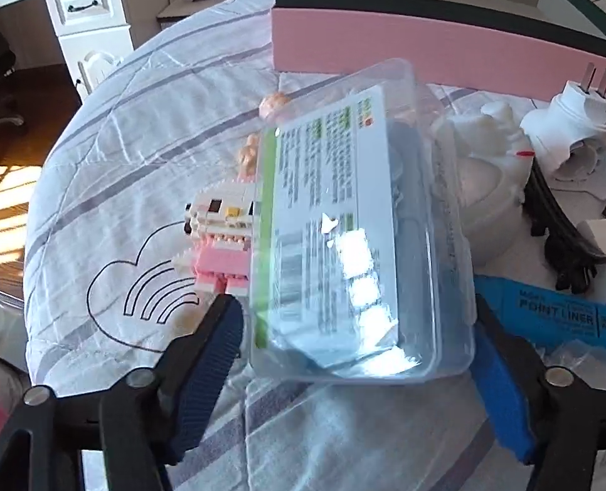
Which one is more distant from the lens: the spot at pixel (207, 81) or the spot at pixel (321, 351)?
spot at pixel (207, 81)
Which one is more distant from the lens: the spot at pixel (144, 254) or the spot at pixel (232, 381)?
spot at pixel (144, 254)
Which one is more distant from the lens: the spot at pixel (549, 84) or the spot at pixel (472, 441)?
spot at pixel (549, 84)
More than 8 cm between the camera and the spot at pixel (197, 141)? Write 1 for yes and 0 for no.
1
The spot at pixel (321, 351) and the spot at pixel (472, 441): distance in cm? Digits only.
6.2
